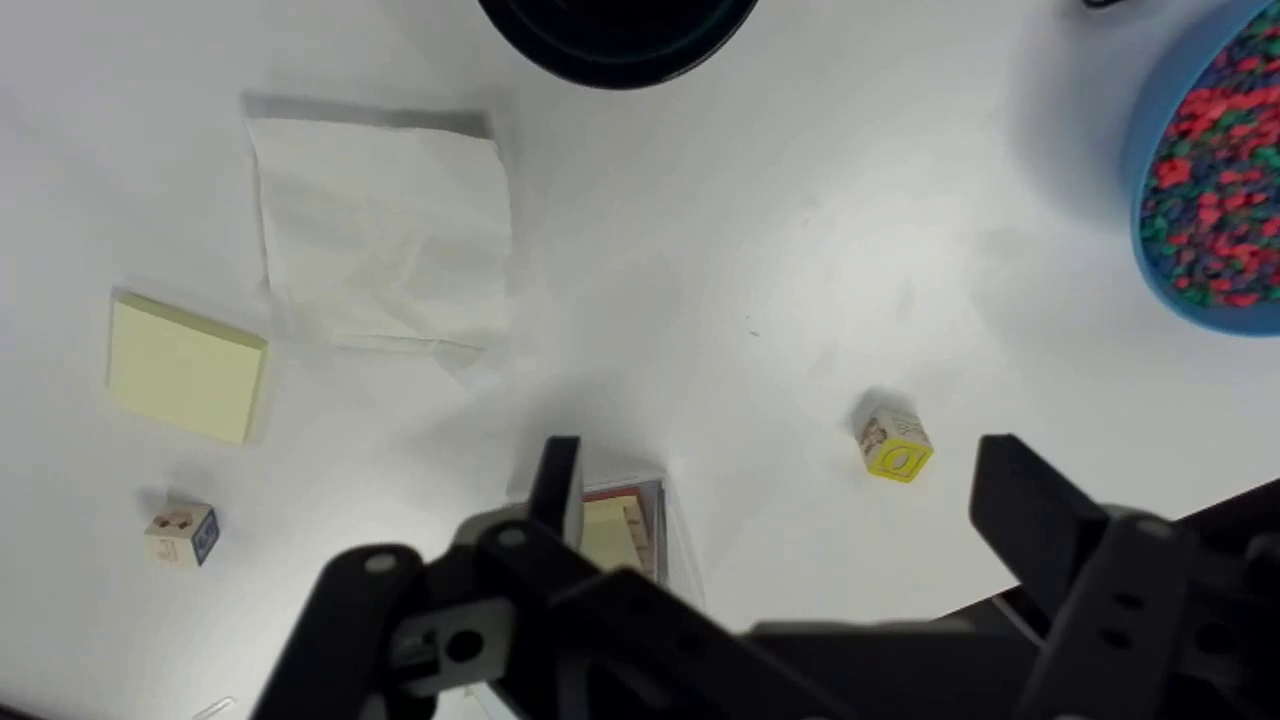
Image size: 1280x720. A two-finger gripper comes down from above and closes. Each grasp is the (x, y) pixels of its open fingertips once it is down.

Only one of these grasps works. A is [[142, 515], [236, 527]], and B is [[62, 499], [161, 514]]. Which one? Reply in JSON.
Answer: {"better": "A", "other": "finger_hits_object"}

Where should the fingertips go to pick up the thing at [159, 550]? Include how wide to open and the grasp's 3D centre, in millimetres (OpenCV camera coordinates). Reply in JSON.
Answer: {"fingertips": [[144, 515], [234, 524]], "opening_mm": 59, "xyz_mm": [-315, 107, 508]}

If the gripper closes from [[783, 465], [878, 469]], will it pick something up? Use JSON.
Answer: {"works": false, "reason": "misses"}

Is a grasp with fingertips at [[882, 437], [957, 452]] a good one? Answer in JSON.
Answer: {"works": false, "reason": "finger_hits_object"}

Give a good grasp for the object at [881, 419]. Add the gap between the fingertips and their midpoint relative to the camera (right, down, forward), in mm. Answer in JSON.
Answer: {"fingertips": [[837, 424], [940, 439]], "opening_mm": 69, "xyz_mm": [154, 42, 467]}

